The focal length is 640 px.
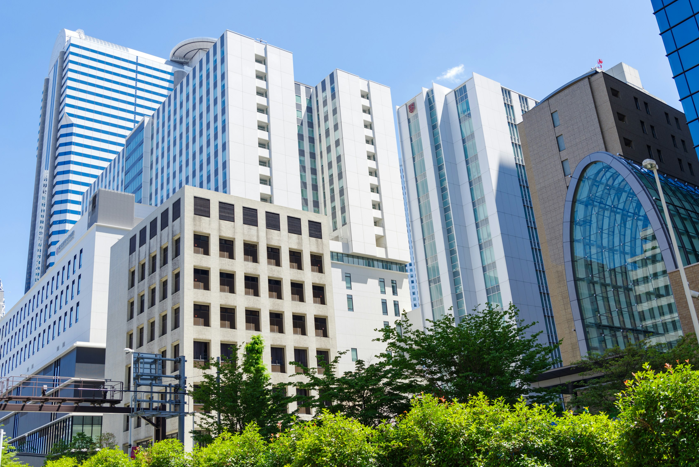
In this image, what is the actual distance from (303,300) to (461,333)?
105ft

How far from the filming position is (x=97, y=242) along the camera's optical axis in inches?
3136

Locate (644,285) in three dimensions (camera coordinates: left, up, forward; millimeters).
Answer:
(-20989, -3726, 45649)

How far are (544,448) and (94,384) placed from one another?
216 ft

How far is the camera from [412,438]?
725 inches

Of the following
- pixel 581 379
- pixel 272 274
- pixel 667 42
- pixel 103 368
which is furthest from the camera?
pixel 103 368

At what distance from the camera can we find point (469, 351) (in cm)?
3266

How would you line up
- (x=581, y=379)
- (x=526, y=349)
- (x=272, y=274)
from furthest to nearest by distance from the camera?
(x=272, y=274)
(x=581, y=379)
(x=526, y=349)

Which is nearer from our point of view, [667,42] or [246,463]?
[246,463]

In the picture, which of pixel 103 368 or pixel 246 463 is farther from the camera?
pixel 103 368

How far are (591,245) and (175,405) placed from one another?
33.4 metres

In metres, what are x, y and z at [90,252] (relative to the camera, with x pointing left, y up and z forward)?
(32.38, -2.37, 79.54)

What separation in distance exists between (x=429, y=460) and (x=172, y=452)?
13.5 m

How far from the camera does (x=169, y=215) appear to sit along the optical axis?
199 feet

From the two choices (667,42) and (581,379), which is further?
(667,42)

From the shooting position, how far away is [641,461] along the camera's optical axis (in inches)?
521

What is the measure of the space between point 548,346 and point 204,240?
3602 centimetres

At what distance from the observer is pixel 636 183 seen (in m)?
46.6

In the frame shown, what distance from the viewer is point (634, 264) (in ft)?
153

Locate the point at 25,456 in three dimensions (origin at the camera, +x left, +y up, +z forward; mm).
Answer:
(39868, -27400, 78400)

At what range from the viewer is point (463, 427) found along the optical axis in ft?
56.7

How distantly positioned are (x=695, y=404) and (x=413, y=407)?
895 centimetres

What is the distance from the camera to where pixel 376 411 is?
3331 cm
